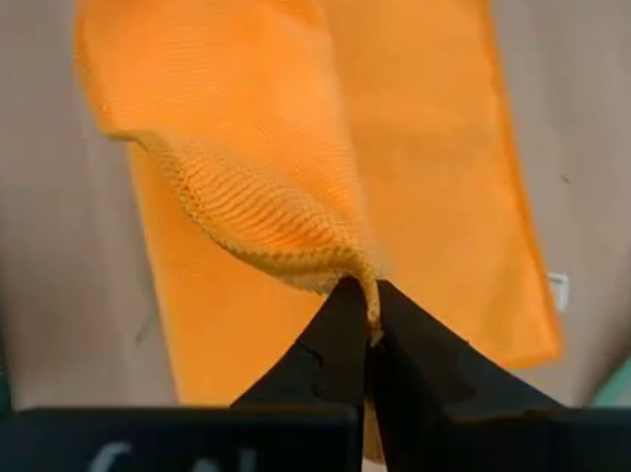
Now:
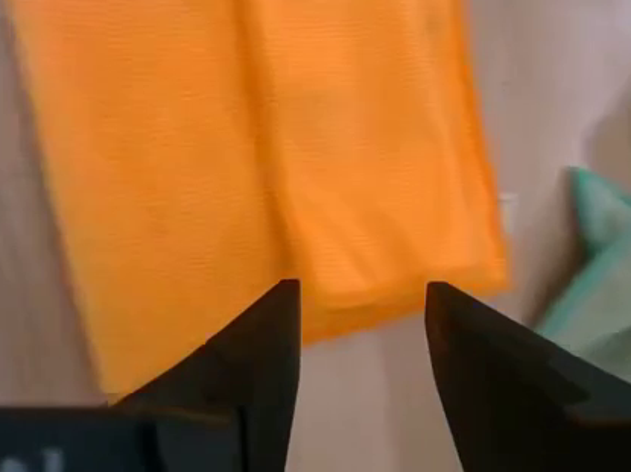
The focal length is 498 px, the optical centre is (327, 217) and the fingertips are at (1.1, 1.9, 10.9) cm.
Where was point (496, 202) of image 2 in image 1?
[549, 287]
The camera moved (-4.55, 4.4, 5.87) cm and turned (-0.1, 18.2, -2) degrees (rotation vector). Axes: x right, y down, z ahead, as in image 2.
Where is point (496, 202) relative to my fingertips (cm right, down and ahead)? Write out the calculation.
Match in image 1: (549, 287)
Lens distortion: small
Without the rotation = (549, 287) rotated by (0.1, -18.2, 2) degrees = (376, 285)
Parallax in x = 376 - 496 = -120 px
Pixels from centre = 376 - 327 = 49 px
Depth = (focal length × move right - pixels from centre × move ahead) / parallax = (498 × (-4.55) - 49 × 5.87) / (-120) = (-2265.9 - 287.63) / (-120) = -2553.53 / (-120) = 21.3 cm
Right of the camera = (x - centre x) × depth / focal length = (496 - 327) × 21.3 / 498 = 7.2 cm
Down from the camera = (y - centre y) × depth / focal length = (202 - 217) × 21.3 / 498 = -0.6 cm
From the fingertips = (right, down, depth) - fingertips = (7.2, -0.6, 21.3) - (1.1, 1.9, 10.9) = (6.1, -2.5, 10.4) cm
Between the fingers? no
